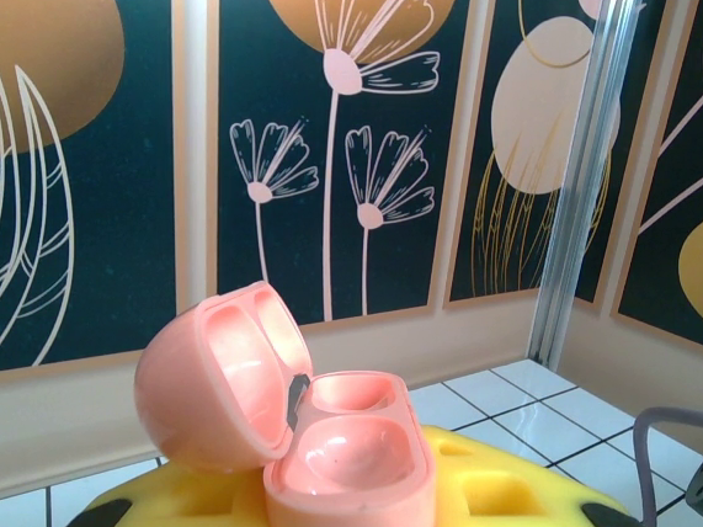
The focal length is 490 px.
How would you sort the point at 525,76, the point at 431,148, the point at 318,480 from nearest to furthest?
1. the point at 318,480
2. the point at 431,148
3. the point at 525,76

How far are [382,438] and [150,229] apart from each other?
0.459m

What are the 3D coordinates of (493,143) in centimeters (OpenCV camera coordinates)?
(19.8, -16.8, 68.3)

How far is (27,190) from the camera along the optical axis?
41.6 cm

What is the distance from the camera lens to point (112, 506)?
67 mm

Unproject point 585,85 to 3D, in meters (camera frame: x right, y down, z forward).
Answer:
(0.359, -0.273, 0.747)

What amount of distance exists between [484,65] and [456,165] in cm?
13.2

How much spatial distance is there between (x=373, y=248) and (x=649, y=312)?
0.437 meters

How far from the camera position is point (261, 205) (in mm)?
531

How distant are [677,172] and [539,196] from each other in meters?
0.184

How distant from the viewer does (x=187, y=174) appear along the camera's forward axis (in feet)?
1.579

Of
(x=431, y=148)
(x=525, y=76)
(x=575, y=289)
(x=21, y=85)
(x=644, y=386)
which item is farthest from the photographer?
(x=575, y=289)

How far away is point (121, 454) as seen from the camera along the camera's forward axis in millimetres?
522

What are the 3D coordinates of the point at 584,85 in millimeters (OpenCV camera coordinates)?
(358, -273, 748)

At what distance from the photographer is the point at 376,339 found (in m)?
0.675

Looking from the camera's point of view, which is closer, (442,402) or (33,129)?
(33,129)

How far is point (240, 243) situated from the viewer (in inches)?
20.90

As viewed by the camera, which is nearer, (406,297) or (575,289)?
(406,297)

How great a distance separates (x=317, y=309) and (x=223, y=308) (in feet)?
1.773

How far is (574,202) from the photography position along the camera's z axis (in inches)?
31.01

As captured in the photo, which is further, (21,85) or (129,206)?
(129,206)

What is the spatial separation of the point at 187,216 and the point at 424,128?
31.0cm

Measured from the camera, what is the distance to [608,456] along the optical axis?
584 mm
